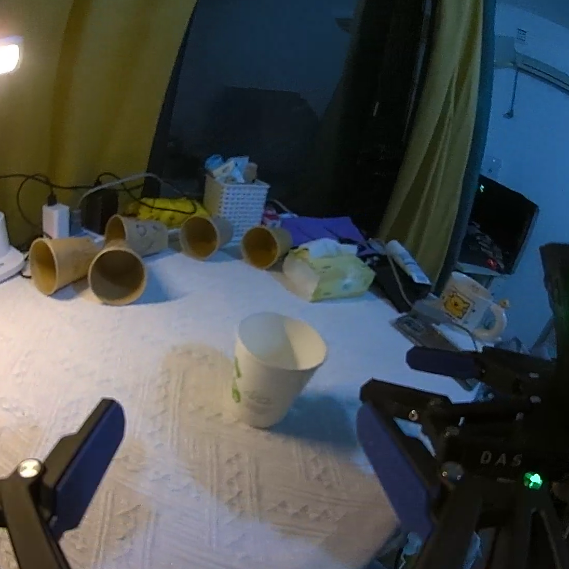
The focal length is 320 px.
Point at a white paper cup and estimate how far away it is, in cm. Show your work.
Pixel: (279, 352)
Opposite edges: (268, 427), (286, 317)
Size in pixels = √((286 - 268)² + (427 - 317)²) = 111 px
True size ≈ 9.7 cm
Depth = focal length × true size / size in pixels = 320 × 9.7 / 111 = 28.0 cm
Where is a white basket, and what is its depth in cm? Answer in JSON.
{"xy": [241, 204], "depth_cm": 56.4}
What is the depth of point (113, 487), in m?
0.193
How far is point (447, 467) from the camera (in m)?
0.070
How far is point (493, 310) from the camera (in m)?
0.435
